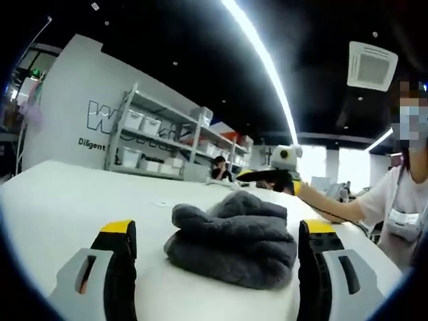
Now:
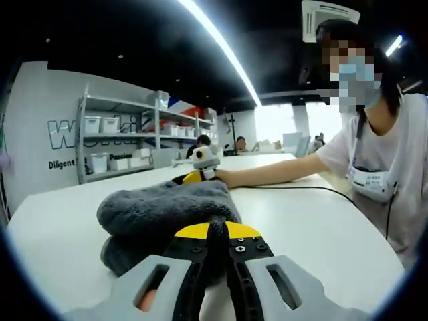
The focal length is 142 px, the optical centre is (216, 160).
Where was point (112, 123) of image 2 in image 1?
[153, 125]
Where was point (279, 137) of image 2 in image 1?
[308, 179]
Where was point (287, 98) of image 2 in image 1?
[323, 141]
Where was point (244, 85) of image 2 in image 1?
[285, 120]
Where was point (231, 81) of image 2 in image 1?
[273, 113]
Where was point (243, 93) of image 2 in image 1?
[282, 128]
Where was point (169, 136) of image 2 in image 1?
[204, 154]
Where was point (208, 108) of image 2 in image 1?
[246, 135]
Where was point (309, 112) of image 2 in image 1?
[341, 158]
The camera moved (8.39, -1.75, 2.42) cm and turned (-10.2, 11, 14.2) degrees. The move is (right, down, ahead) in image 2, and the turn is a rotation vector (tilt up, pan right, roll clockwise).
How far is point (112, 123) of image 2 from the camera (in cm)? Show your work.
Match in image 1: (153, 125)
Lens distortion: too large to triangulate
Depth by eye ~ 168.4 cm
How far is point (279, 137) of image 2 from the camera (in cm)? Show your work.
Match in image 1: (308, 179)
Lens distortion: too large to triangulate
Depth by eye ~ 567.7 cm
